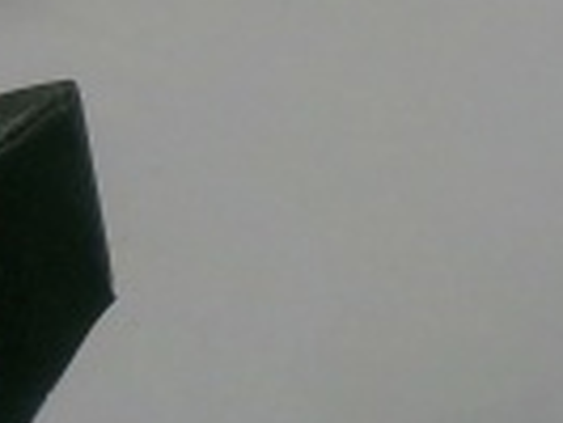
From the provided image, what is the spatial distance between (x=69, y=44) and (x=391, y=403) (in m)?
0.211

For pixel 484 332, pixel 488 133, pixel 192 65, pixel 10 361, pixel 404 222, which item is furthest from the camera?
pixel 192 65

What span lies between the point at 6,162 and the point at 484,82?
21.4 cm

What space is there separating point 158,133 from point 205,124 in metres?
0.014

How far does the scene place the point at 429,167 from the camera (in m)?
0.248

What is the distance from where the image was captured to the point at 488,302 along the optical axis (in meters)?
0.206

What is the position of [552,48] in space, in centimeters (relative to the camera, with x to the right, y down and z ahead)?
(8.5, -5.1, 27.9)

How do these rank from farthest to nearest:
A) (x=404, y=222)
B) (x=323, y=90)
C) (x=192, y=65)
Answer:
(x=192, y=65), (x=323, y=90), (x=404, y=222)

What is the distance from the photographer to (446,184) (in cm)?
24.1

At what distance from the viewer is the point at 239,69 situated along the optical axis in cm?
31.2

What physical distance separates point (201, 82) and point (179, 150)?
0.037m

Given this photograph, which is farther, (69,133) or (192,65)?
(192,65)

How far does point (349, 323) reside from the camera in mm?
213

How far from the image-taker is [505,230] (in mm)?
223

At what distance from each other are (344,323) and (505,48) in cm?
12.0

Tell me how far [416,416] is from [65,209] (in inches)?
4.66

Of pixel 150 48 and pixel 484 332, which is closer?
pixel 484 332

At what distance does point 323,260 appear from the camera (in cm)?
23.1

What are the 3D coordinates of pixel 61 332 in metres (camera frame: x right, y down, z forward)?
(-0.018, 0.010, 0.088)

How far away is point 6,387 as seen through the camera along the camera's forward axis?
8.0 centimetres

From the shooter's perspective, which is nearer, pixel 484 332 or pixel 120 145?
pixel 484 332

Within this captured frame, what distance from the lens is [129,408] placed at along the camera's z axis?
0.211 m

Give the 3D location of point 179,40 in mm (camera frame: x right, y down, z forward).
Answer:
(-34, -61, 336)
